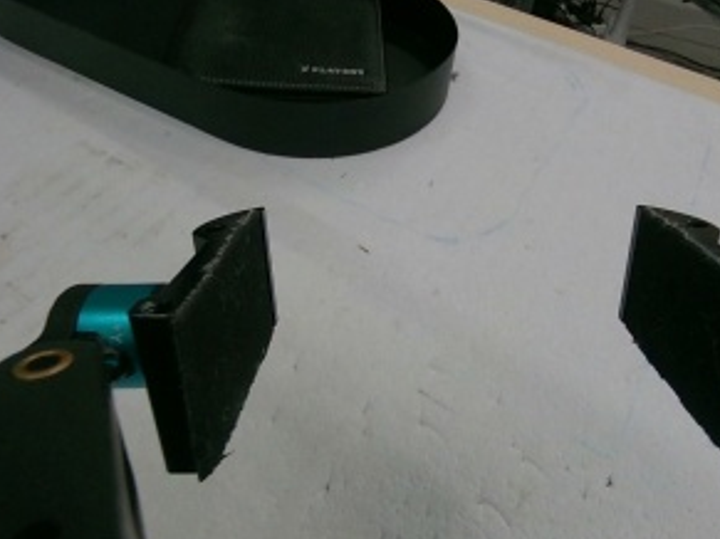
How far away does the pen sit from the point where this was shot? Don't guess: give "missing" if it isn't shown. missing
Give an estimate of the distance between the spot at column 674, row 147 and the tray wall located at column 402, row 112. Don't guess: give "missing" if it isn't shown. 0.148 metres.
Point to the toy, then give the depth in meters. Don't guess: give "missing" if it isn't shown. missing
Measure the straight-line distance from the wallet located at column 285, row 38 to the spot at column 577, row 424. Don't guess: give "missing" if it isn't shown. 0.240 metres.
